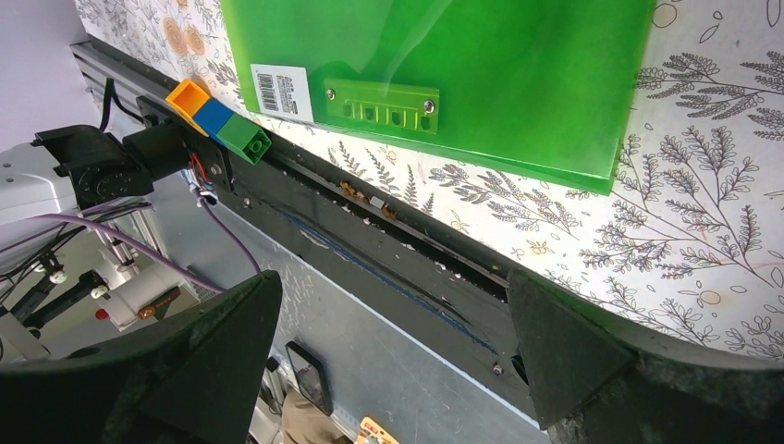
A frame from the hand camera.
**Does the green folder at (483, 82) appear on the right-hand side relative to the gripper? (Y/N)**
Y

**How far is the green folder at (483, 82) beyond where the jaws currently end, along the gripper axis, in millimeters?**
Estimated 131 millimeters.

